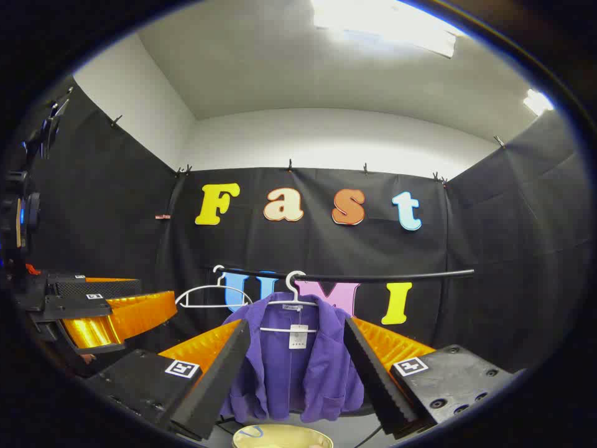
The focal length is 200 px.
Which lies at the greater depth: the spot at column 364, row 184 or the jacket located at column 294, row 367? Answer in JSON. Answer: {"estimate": "spot at column 364, row 184"}
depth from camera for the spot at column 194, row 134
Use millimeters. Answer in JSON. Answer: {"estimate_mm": 1958}
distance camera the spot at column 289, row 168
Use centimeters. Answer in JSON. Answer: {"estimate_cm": 122.1}
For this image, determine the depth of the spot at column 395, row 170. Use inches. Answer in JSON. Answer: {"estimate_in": 48.1}
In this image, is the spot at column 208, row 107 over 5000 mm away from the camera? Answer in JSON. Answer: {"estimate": false}
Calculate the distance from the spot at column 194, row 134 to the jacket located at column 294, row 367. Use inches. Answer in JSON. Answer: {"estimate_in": 102.3}
